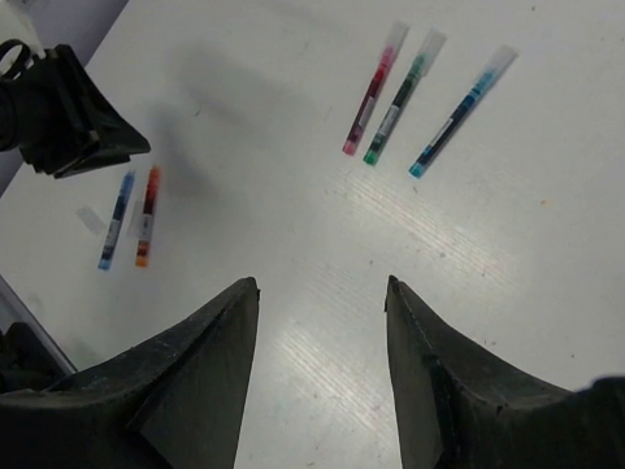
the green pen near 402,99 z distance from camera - 18.6 inches
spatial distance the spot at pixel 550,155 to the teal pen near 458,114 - 3.4 inches
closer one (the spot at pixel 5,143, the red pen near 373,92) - the spot at pixel 5,143
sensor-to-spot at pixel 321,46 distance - 21.0 inches
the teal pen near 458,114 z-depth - 17.5 inches
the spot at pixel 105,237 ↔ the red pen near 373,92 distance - 13.7 inches
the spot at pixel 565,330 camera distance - 14.7 inches
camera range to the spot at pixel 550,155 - 16.1 inches
